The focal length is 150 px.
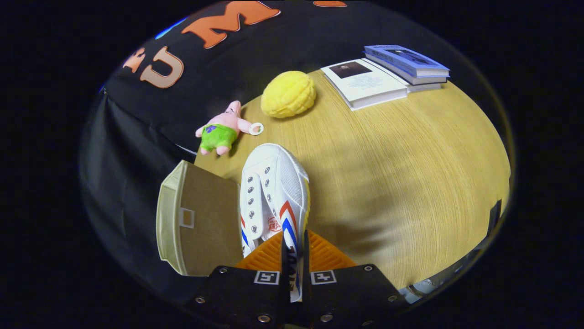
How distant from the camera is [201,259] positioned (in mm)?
188

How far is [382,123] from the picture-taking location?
27.4 centimetres

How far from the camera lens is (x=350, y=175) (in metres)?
0.269

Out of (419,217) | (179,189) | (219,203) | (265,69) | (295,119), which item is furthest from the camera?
(265,69)

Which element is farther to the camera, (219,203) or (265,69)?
(265,69)

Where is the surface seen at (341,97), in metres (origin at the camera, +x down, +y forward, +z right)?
(-0.232, 0.355, 0.126)

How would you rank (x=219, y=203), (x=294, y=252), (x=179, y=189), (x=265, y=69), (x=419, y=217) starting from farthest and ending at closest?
1. (x=265, y=69)
2. (x=219, y=203)
3. (x=179, y=189)
4. (x=419, y=217)
5. (x=294, y=252)

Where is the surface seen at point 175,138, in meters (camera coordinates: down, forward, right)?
(-0.279, 0.844, -0.925)

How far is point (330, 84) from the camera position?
40.8cm

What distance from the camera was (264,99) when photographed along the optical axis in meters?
0.369

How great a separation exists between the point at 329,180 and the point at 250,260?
228 millimetres

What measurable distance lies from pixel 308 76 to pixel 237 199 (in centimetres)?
42.9

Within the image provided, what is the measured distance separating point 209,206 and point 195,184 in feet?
0.205

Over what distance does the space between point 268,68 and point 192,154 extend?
0.906 metres

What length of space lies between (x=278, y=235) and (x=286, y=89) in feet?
1.204

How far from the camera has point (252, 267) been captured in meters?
0.077

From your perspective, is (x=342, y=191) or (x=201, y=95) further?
(x=201, y=95)

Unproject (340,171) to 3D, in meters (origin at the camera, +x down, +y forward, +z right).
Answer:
(0.001, 0.282, 0.086)

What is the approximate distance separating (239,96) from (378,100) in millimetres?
668

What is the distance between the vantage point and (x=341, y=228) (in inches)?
9.16

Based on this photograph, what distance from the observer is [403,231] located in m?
0.176

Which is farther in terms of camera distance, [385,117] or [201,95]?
[201,95]

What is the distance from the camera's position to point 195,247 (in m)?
0.195
